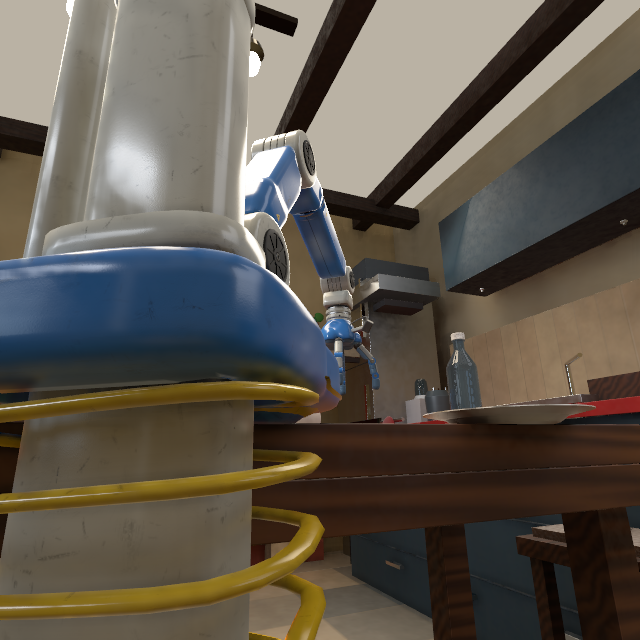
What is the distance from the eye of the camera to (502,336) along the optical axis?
9.735ft

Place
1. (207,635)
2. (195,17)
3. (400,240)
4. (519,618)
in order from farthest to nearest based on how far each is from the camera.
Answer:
(400,240), (519,618), (195,17), (207,635)

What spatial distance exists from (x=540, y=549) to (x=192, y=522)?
1.316 m

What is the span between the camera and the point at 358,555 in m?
2.740

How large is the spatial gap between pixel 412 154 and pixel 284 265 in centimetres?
334.9

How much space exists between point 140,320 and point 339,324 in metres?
0.772

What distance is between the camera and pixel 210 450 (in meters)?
0.280

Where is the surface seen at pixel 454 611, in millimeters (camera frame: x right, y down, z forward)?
(329, 712, 1054)

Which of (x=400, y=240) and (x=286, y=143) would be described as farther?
(x=400, y=240)

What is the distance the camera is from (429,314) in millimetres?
3613

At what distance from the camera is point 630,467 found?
0.668m

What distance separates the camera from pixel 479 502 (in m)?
0.546

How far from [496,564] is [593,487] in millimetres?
1355

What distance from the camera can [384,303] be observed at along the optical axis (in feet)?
10.679

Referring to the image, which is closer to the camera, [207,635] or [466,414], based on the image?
[207,635]

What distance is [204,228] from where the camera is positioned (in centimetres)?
31.2

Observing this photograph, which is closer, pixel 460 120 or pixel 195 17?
pixel 195 17

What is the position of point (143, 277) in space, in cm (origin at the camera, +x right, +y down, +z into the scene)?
(-9.3, -2.2, 22.7)

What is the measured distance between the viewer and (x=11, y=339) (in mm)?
228

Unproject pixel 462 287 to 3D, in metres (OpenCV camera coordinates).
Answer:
(0.999, -0.228, 3.024)

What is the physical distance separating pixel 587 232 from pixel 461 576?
1.948 metres

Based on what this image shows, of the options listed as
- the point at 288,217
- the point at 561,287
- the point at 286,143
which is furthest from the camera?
the point at 288,217

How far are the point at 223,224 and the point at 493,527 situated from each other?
6.142 ft
